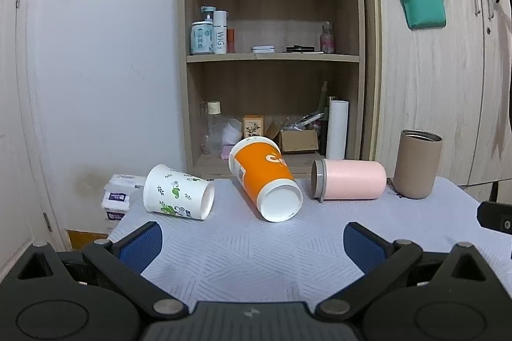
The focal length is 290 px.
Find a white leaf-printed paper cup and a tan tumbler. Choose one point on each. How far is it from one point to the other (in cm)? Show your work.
White leaf-printed paper cup: pixel (178, 197), depth ≈ 35.7 cm
Tan tumbler: pixel (417, 163), depth ≈ 39.9 cm
Offset across the image ≈ 36.4 cm
Depth offset = 39.9 − 35.7 = 4.2 cm
Total distance = √(offset across the image² + depth offset²) = √(36.4² + 4.2²) = 36.6 cm
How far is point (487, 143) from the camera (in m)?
0.689
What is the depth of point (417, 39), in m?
0.604
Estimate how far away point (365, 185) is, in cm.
40.7
